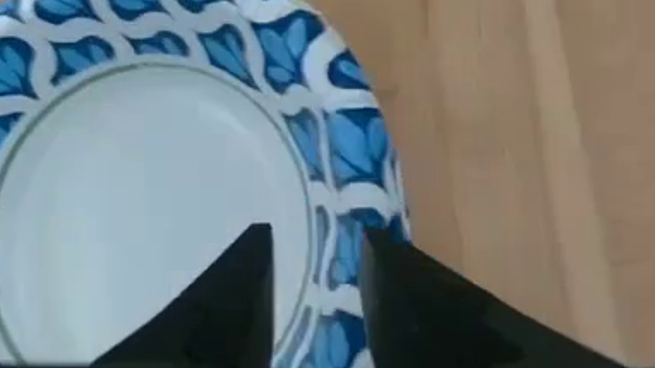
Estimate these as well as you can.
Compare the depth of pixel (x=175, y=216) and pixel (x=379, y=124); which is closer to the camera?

pixel (x=379, y=124)

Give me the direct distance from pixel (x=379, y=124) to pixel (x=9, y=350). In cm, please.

15.5 centimetres

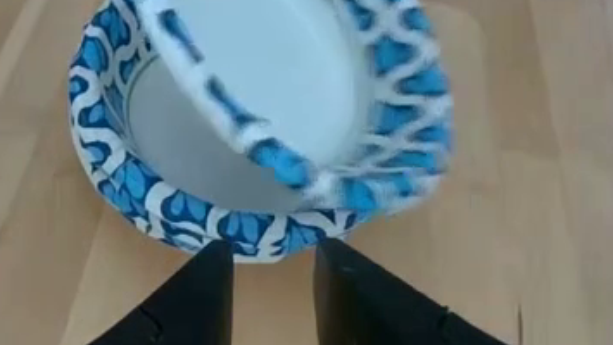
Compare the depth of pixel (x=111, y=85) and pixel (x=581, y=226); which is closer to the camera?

pixel (x=111, y=85)

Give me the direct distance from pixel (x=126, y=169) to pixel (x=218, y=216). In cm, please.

4.7 centimetres

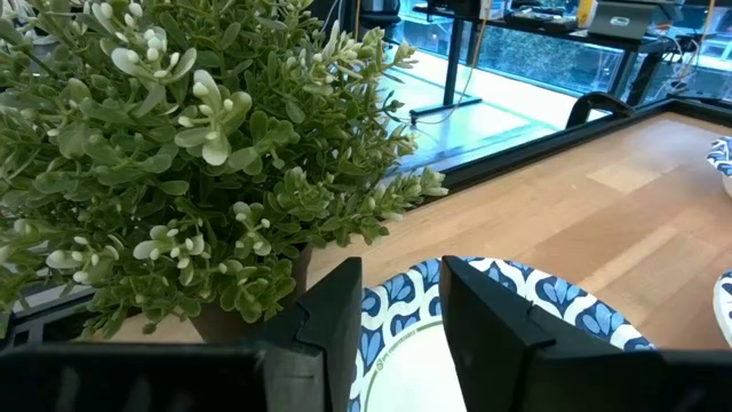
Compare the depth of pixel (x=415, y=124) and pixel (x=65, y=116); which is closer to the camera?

pixel (x=65, y=116)

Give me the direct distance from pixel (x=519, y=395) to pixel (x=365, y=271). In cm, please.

23.4 centimetres

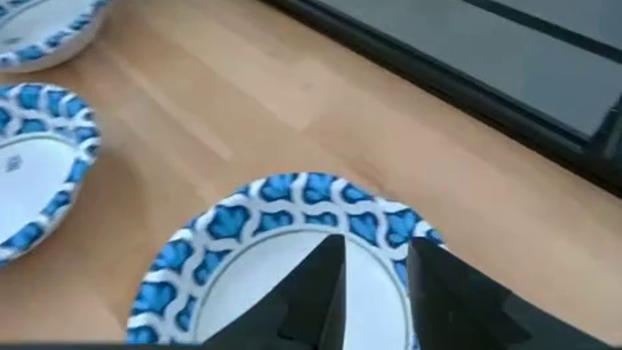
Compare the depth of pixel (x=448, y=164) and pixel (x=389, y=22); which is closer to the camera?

pixel (x=448, y=164)

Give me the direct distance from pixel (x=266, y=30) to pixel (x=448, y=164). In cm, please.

24.2 centimetres

